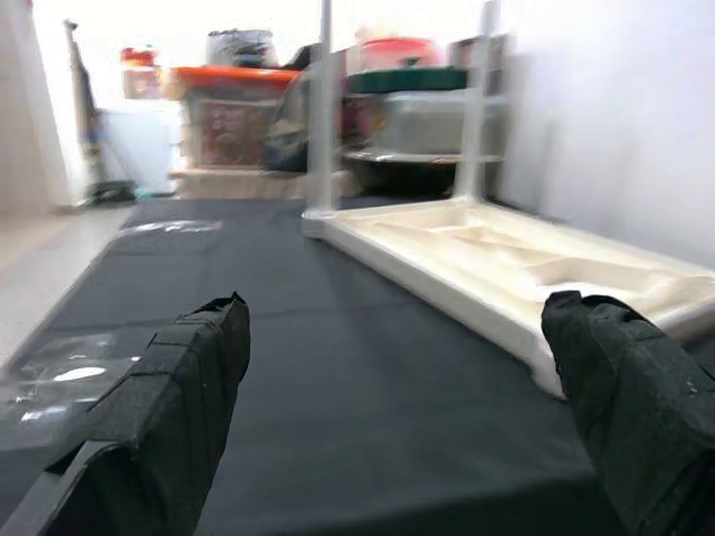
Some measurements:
Need depth of the surface at (556, 242) from the camera. Reply in plain English.
Answer:
I'd say 66.1 cm.
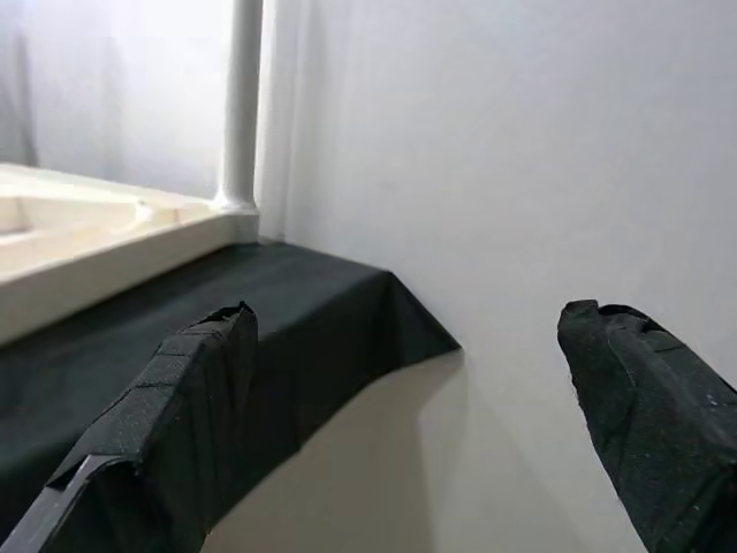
Need depth of the surface at (32, 437) from the camera. Reply in plain English.
Answer:
I'd say 17.8 cm.
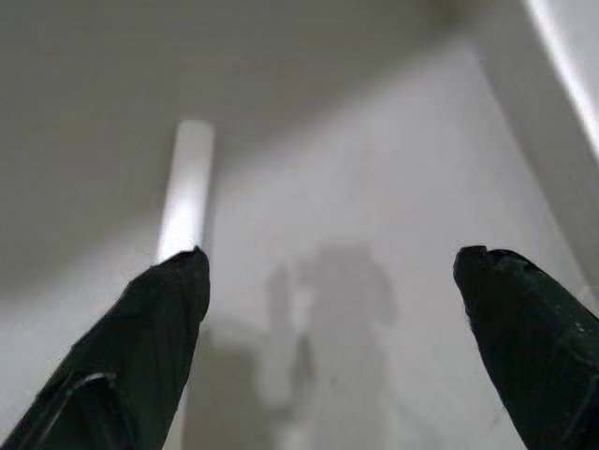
Need depth of the surface at (415, 122) from the camera. Reply in plain English.
Answer:
I'd say 31.5 cm.
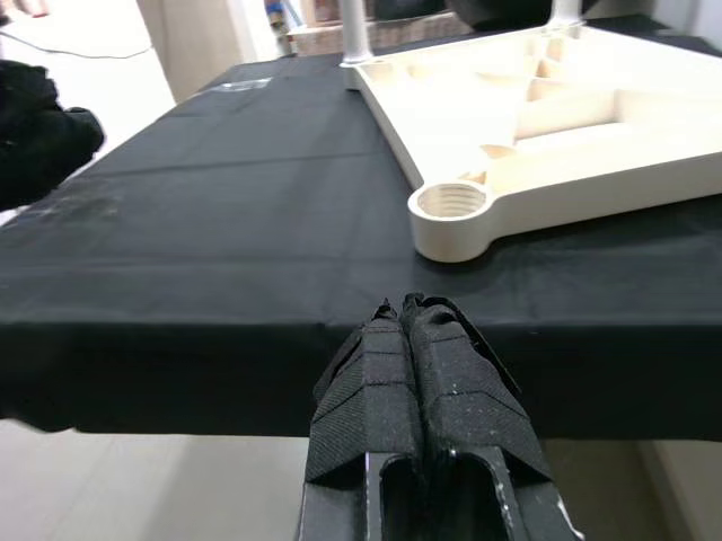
Need depth of the surface at (386, 336) from the camera. Reply in plain English.
Answer:
I'd say 8.0 cm.
